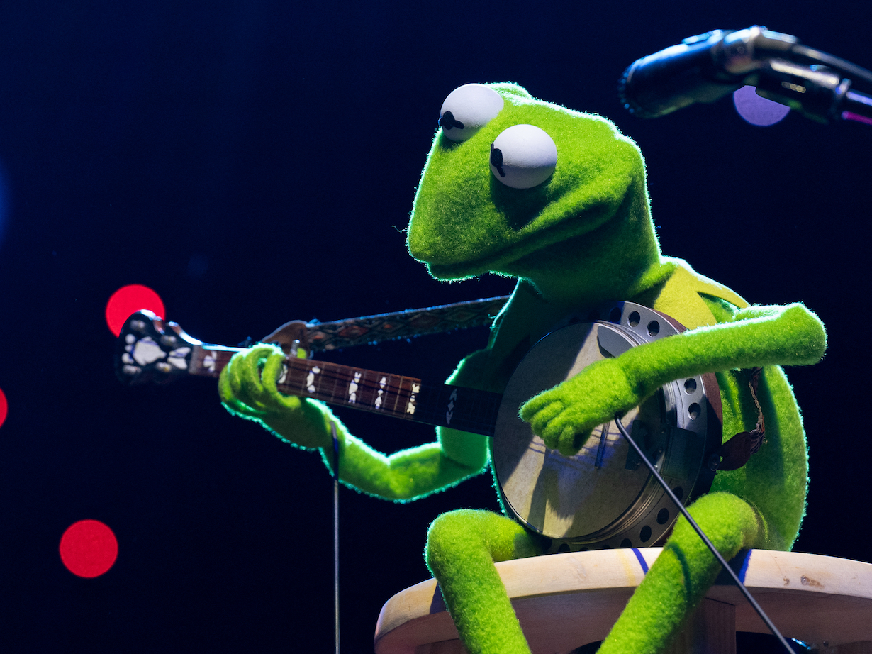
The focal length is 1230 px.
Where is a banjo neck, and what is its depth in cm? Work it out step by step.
Location: (370, 390)
Endpoints: (191, 356), (493, 414)
Size in the image = √((493 − 191)² + (414 − 356)²) = 308 px
Physical size ≈ 26.3 cm
Depth = focal length × physical size ÷ size in the image = 1230 × 26.3 ÷ 308 = 105.0 cm
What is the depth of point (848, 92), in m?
0.714
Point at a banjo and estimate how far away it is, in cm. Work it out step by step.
Location: (521, 461)
Endpoints: (120, 337), (727, 466)
Size in the image = √((727 − 120)² + (466 − 337)²) = 621 px
Physical size ≈ 47.4 cm
Depth = focal length × physical size ÷ size in the image = 1230 × 47.4 ÷ 621 = 93.9 cm
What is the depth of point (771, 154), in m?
1.398
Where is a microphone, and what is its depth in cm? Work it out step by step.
Location: (698, 69)
Endpoints: (622, 98), (795, 36)
Size in the image = √((795 − 622)² + (98 − 36)²) = 184 px
Physical size ≈ 11.3 cm
Depth = focal length × physical size ÷ size in the image = 1230 × 11.3 ÷ 184 = 75.5 cm
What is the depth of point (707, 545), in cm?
82.6
